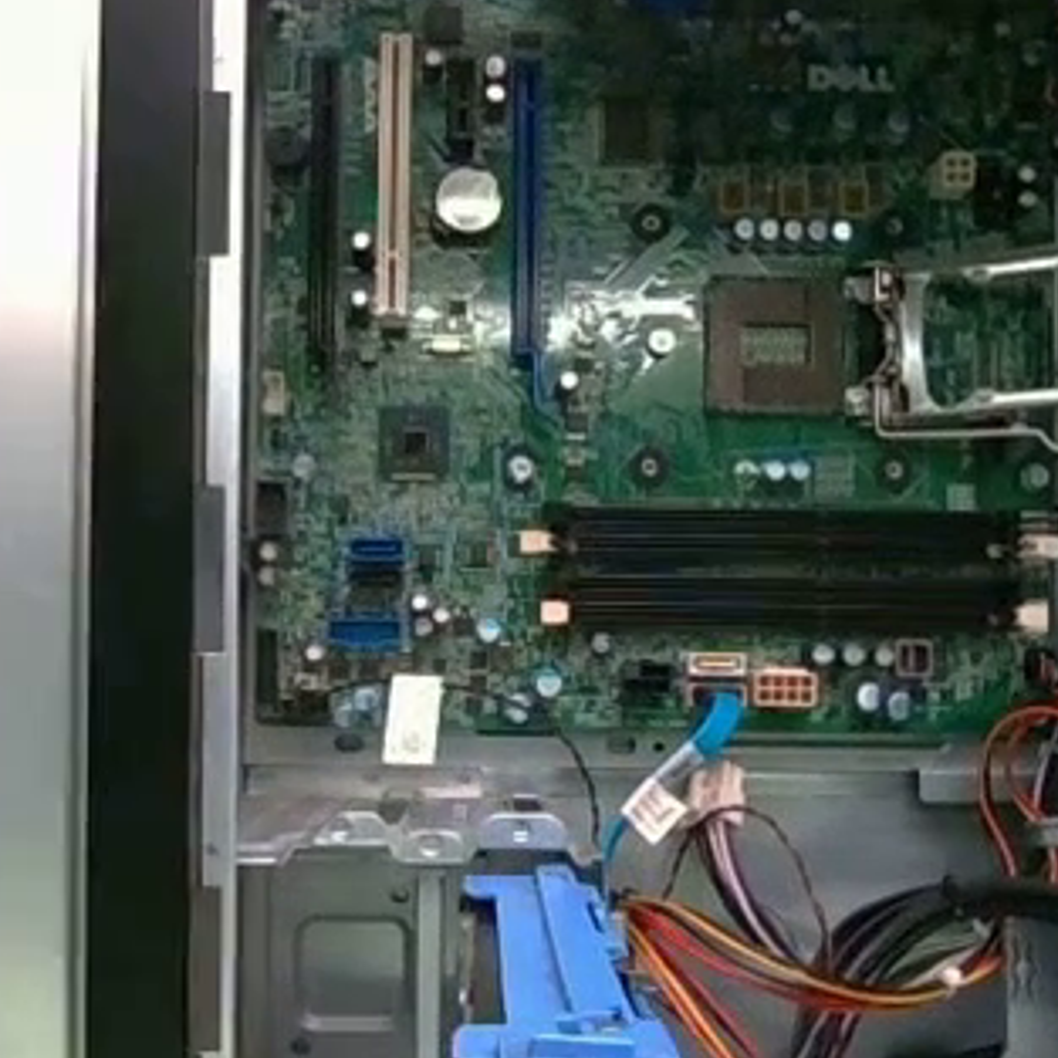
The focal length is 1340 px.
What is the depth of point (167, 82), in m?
0.251
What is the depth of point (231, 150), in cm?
25.6
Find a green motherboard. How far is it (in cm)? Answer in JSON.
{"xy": [579, 478], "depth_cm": 40.7}
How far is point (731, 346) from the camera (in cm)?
40.6
